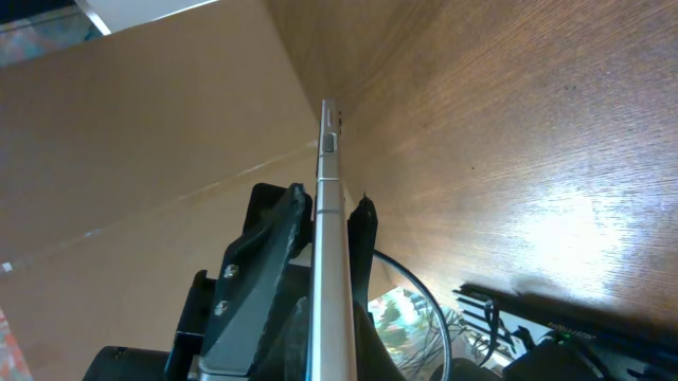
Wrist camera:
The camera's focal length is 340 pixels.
Of point x=344, y=95 and point x=39, y=245, the camera is closer to point x=344, y=95.
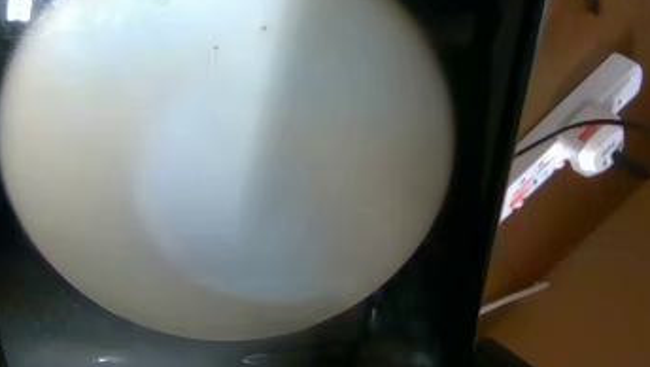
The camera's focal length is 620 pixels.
Of point x=596, y=231 and point x=148, y=318, the camera is closer to point x=148, y=318.
